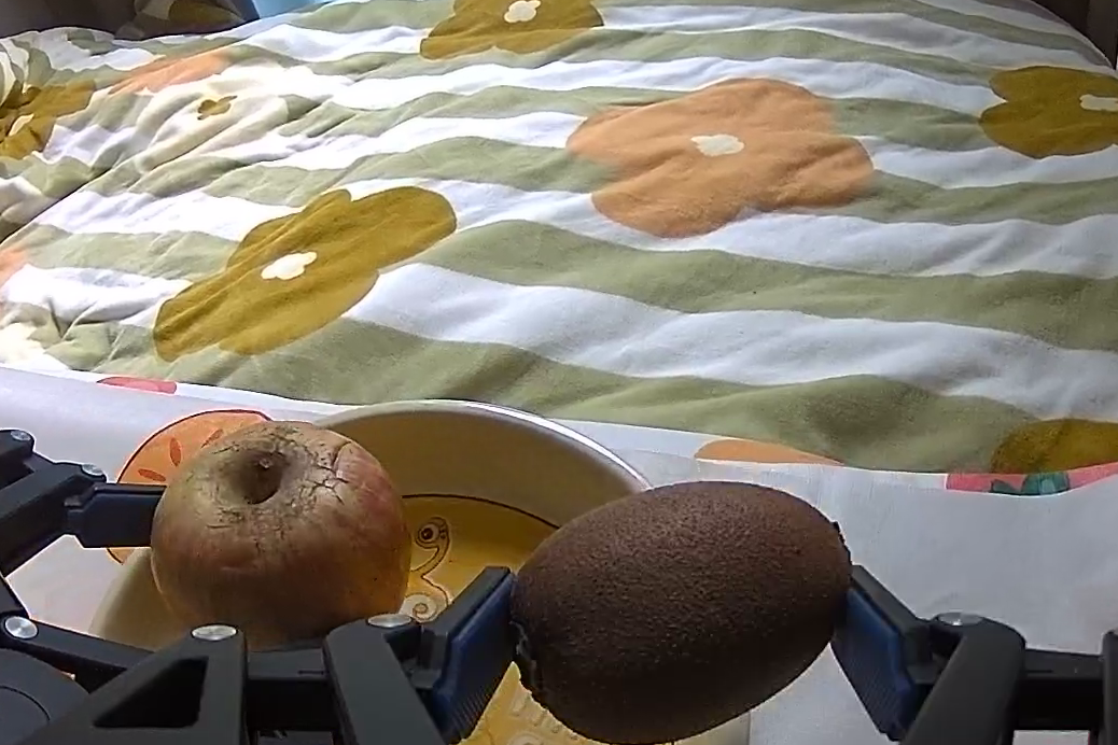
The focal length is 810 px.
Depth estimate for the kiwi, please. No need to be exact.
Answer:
5 inches
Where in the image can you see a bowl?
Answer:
(485, 431)
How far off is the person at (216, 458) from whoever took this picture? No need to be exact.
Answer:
I don't see a person.
